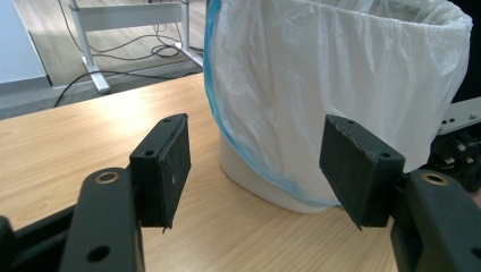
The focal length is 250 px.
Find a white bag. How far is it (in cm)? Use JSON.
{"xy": [340, 85], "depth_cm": 18.0}
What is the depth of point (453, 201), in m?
0.06
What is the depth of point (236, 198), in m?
0.33
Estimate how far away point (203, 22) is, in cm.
267.4
